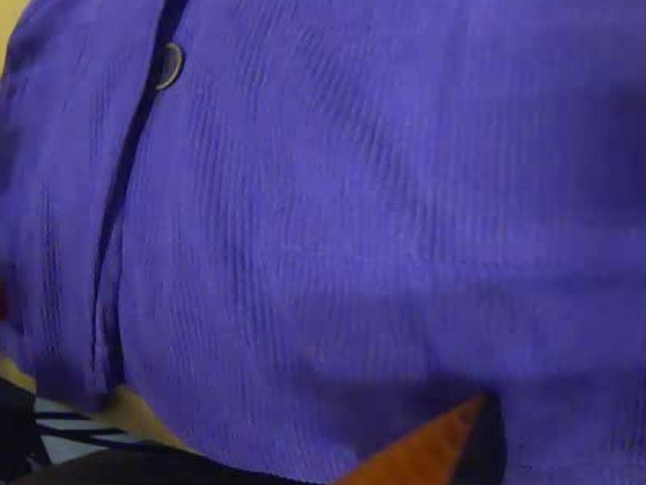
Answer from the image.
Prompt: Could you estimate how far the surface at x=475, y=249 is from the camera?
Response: 5.3 in.

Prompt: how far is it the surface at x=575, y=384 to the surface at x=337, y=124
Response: 4.4 in.

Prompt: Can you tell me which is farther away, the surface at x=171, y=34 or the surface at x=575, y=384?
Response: The surface at x=171, y=34.

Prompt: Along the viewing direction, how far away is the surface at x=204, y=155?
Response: 7.3 in.

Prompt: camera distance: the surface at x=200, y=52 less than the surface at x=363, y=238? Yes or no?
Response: No.

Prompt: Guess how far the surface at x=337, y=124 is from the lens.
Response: 6.3 in.

